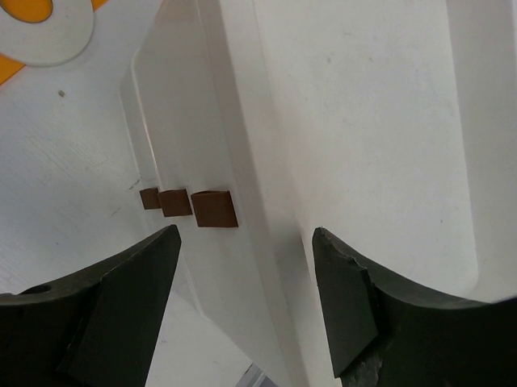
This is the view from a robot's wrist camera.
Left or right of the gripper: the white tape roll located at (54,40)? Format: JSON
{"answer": "left"}
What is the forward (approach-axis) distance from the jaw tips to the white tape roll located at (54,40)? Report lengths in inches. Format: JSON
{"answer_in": 8.8}
